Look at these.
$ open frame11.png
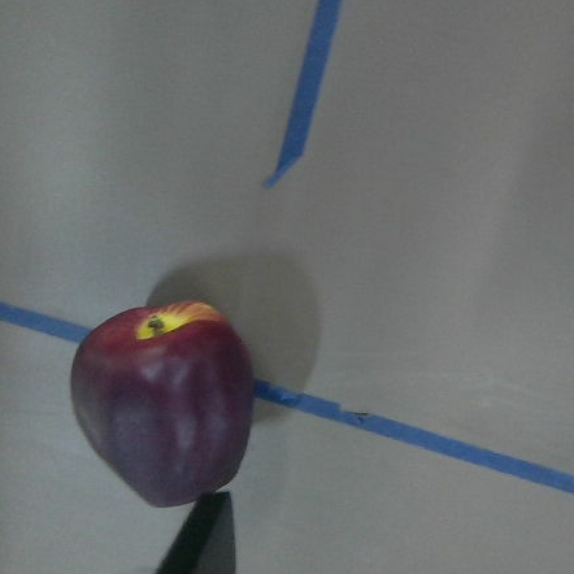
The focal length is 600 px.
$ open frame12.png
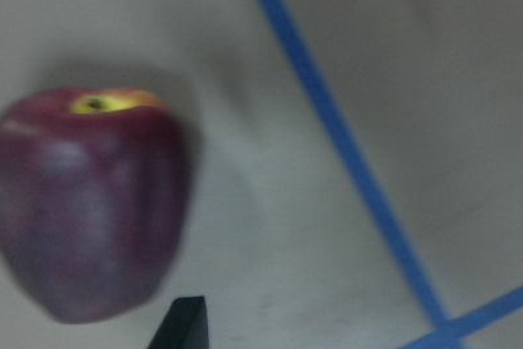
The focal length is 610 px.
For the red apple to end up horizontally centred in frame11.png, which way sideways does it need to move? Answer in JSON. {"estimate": "right"}
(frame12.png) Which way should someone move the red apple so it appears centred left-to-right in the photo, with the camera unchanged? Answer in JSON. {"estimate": "right"}
